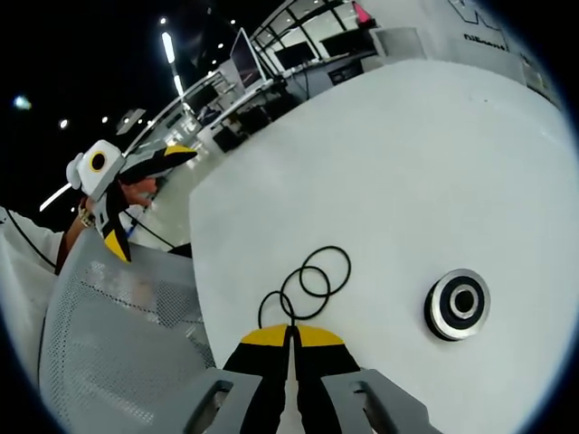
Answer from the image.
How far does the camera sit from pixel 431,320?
About 0.077 m
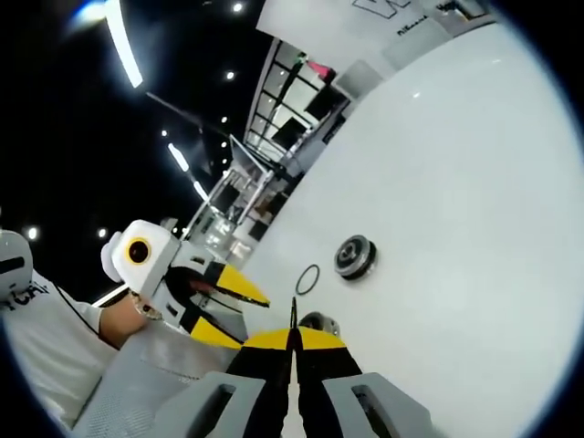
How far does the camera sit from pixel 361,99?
About 1.412 m
